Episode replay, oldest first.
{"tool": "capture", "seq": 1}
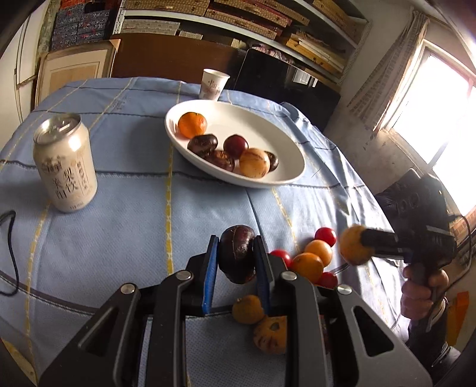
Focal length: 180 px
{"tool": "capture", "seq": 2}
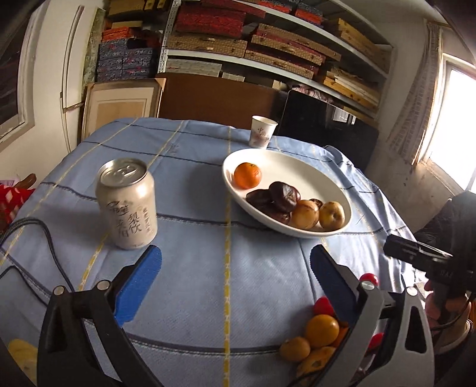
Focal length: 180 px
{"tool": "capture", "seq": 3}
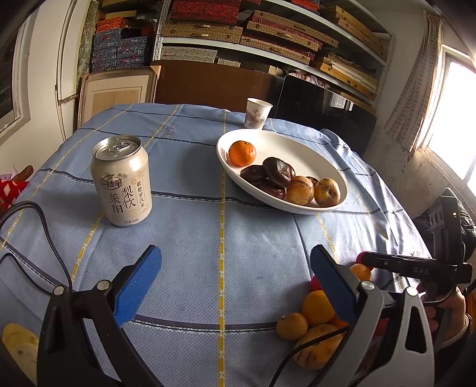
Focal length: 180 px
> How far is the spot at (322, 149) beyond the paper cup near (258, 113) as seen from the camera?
76 mm
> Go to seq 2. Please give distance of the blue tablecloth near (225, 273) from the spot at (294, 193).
149 mm
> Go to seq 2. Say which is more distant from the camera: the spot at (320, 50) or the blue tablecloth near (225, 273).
The spot at (320, 50)
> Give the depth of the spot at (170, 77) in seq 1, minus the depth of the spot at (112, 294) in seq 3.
911 mm
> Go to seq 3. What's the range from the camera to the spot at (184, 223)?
211 mm
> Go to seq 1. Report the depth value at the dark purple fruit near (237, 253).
111 mm
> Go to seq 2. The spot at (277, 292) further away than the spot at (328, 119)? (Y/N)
N
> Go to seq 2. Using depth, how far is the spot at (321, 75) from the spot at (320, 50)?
218 mm
